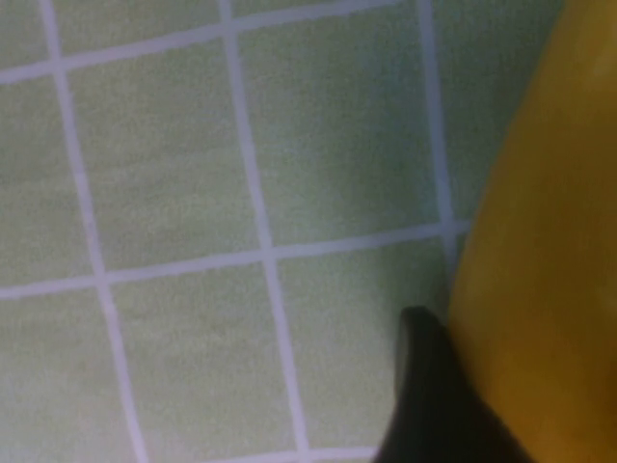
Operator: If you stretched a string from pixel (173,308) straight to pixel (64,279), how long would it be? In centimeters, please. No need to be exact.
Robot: 3 cm
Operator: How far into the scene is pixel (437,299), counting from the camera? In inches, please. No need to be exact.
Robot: 5 in
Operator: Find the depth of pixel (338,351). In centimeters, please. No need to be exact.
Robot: 13 cm
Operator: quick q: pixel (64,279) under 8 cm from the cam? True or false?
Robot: False
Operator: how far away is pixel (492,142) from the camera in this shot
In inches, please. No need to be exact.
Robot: 5 in
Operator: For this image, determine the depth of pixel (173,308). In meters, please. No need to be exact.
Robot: 0.14 m
